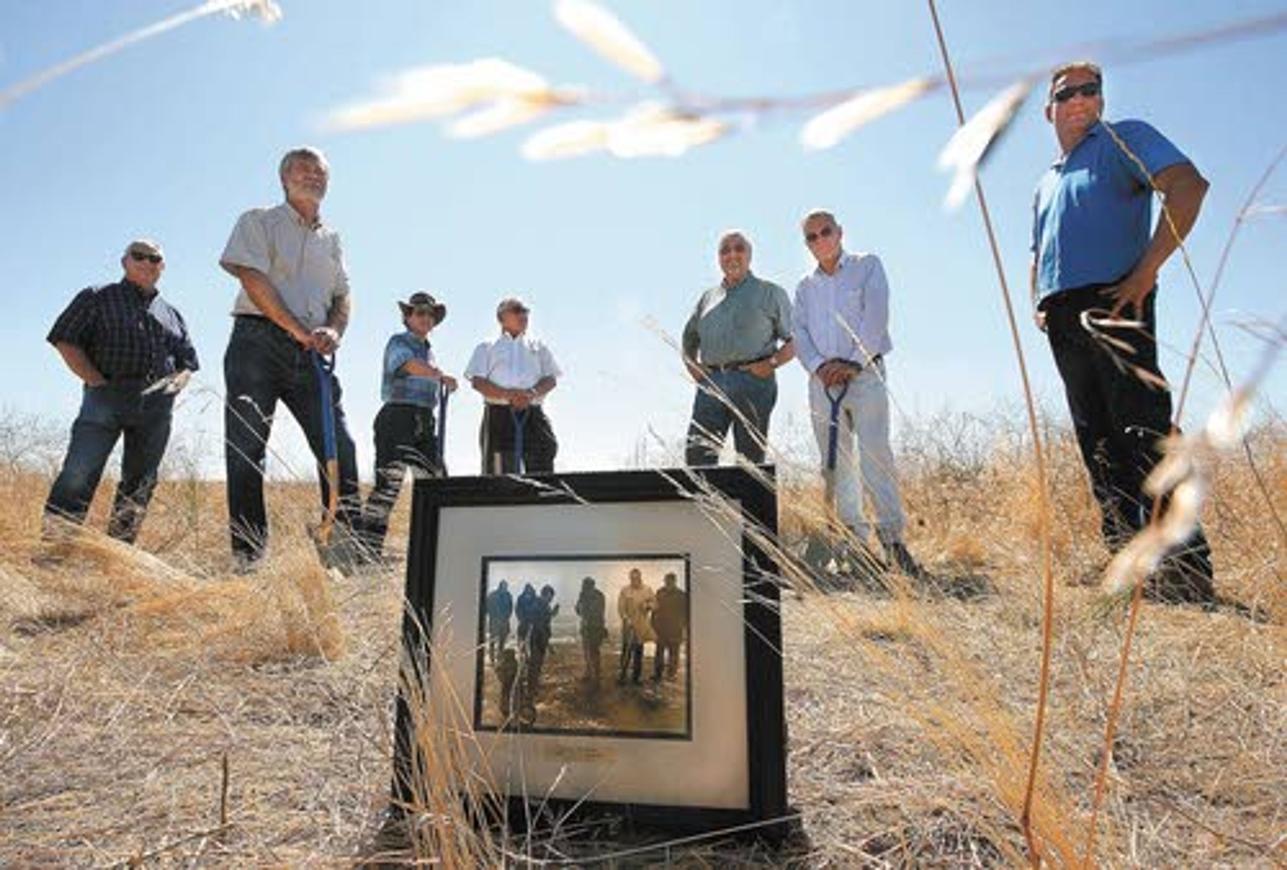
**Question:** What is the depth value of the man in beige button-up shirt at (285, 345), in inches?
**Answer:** 180.7 in.

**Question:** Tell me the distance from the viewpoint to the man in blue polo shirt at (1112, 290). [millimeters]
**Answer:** 3680 mm.

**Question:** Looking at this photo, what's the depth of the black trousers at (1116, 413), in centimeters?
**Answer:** 370.4 cm.

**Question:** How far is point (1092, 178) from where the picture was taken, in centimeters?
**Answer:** 379.0 cm.

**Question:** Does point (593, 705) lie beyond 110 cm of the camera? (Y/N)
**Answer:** Y.

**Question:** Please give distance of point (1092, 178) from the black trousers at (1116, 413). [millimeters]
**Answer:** 784 mm.

